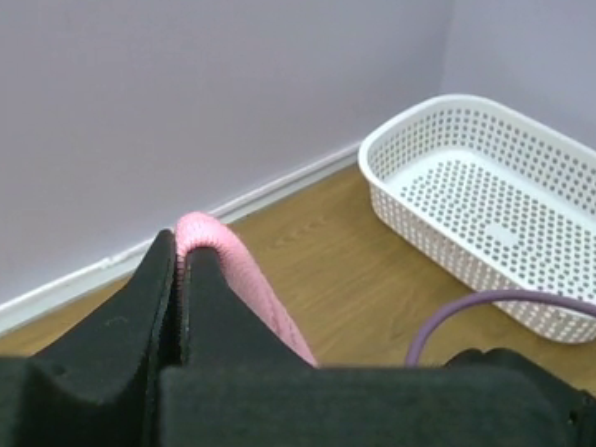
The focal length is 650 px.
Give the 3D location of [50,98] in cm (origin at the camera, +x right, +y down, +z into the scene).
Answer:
(-24.6, -12.4, 61.3)

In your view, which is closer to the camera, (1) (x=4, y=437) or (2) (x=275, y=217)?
(1) (x=4, y=437)

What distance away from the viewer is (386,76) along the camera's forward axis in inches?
36.31

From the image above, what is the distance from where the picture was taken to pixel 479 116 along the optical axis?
94.4 cm

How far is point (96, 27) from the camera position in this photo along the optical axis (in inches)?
23.41

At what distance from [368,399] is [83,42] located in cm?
62.7

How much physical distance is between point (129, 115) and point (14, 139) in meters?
0.128

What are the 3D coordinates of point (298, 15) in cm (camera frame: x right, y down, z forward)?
(0.1, -24.3, 74.5)

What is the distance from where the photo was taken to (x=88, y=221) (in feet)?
2.457

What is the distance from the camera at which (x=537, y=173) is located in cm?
90.8

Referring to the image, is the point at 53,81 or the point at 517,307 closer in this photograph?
the point at 53,81

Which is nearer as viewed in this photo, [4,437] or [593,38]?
[4,437]

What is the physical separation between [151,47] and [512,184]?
53.1 cm

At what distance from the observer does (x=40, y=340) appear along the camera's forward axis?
71.9cm

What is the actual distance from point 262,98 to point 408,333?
32.3 centimetres

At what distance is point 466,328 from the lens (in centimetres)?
75.6

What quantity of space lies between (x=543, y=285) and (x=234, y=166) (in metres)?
0.396

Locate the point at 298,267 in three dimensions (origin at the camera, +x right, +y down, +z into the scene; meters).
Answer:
(-0.001, 0.052, 0.806)

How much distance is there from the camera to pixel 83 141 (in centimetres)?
67.2

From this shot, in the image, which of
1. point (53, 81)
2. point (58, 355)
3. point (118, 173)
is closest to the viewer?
point (58, 355)

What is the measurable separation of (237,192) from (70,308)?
0.270m

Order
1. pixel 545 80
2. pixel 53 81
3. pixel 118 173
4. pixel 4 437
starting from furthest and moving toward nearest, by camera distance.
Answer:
pixel 545 80 > pixel 118 173 > pixel 53 81 > pixel 4 437

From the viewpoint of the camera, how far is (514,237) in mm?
853
